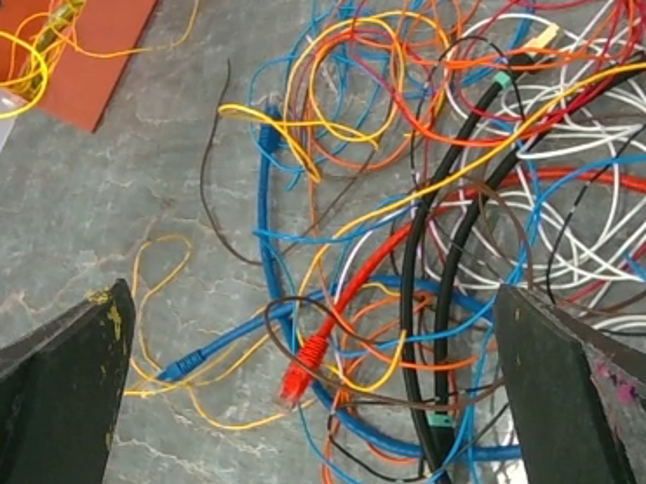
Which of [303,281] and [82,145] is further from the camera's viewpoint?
[82,145]

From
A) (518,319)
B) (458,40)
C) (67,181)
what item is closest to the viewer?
(518,319)

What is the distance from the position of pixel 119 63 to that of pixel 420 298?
1.218 feet

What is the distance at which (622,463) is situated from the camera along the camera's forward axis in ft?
0.293

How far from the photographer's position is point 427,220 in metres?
0.348

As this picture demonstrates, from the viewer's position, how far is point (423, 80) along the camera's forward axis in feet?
1.306

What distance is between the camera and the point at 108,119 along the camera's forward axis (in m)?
0.584

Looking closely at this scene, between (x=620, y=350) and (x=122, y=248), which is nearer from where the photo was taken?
(x=620, y=350)

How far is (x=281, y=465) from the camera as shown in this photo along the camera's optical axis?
0.383m

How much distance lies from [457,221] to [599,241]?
0.073 metres

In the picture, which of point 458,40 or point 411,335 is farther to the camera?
point 458,40

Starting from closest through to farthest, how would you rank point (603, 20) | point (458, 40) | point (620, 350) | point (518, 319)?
point (620, 350), point (518, 319), point (603, 20), point (458, 40)

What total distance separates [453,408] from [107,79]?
42.2 centimetres

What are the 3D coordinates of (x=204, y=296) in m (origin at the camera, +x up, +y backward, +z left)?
(-0.036, -0.455, 0.079)

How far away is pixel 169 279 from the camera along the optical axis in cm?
48.0

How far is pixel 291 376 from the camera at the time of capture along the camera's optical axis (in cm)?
35.8

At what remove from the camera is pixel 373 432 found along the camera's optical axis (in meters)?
0.350

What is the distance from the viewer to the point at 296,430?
38.3 centimetres

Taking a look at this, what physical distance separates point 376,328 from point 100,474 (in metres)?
0.253

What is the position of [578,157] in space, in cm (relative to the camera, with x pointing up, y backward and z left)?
(4.1, -33.0, -12.5)

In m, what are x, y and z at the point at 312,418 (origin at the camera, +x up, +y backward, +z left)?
(-0.097, -0.380, 0.006)

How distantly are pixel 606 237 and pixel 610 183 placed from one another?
29mm

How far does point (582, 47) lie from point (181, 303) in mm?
296
